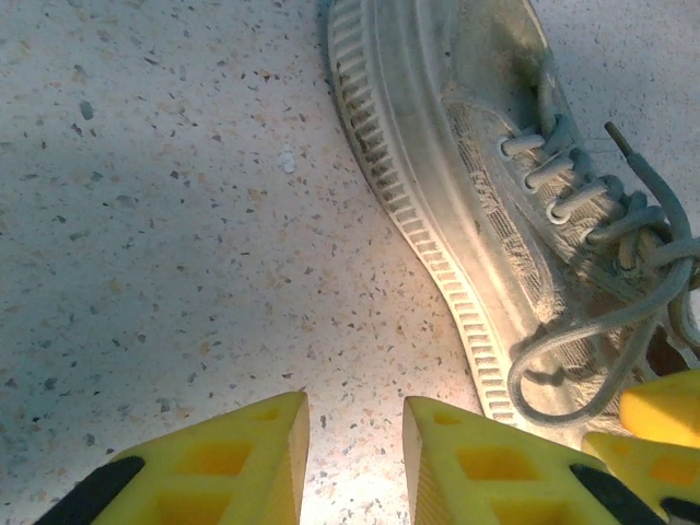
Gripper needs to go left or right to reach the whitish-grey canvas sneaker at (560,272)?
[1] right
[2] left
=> 1
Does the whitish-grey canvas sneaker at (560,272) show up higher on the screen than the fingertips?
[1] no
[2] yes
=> 2
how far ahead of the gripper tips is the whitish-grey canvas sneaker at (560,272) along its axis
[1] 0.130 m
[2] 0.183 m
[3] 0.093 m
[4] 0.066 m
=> 4
